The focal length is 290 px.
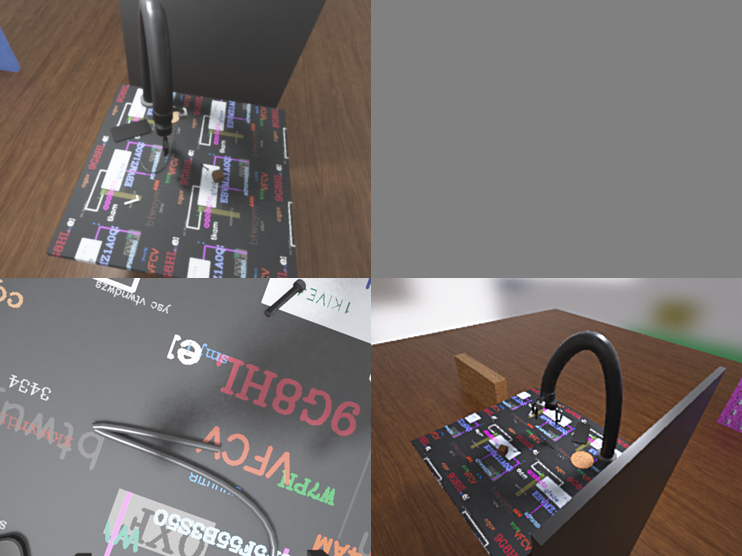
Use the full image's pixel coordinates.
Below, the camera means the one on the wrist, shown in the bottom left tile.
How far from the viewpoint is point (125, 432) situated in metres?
0.214

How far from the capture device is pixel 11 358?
0.218m

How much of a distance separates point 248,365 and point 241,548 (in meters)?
0.140

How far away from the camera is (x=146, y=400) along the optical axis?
8.63 inches

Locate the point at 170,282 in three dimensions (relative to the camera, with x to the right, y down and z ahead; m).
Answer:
(-0.011, -0.101, 0.218)

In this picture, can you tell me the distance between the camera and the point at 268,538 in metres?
0.218

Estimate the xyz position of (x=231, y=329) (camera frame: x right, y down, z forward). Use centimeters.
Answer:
(3.4, -6.6, 21.9)

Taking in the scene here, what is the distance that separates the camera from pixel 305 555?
0.729ft

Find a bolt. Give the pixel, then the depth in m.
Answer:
[286,297], 0.212 m

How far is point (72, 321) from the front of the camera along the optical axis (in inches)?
8.57

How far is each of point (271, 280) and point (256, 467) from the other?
0.142 metres

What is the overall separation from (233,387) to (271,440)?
50 millimetres

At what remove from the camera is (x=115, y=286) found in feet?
0.714

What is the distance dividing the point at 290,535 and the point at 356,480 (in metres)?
0.066

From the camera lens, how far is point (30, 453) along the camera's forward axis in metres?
0.219
